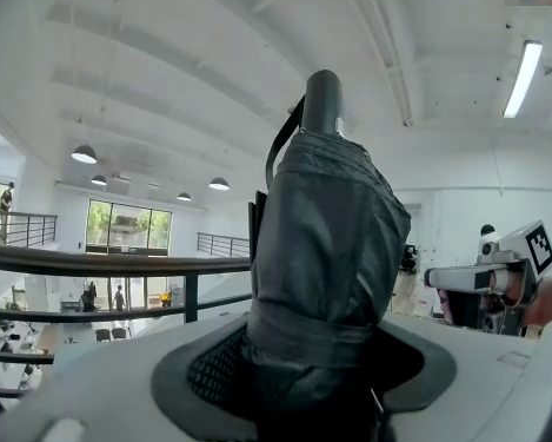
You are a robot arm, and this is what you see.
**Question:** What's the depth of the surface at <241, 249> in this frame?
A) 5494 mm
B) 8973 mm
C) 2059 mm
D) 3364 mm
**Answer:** A

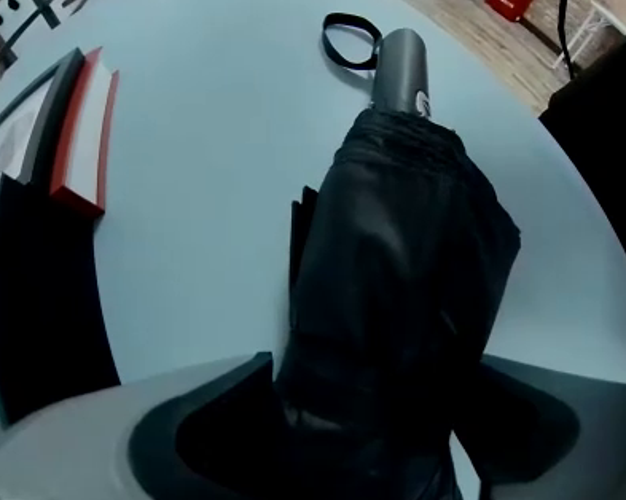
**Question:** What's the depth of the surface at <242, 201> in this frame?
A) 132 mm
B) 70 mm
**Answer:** A

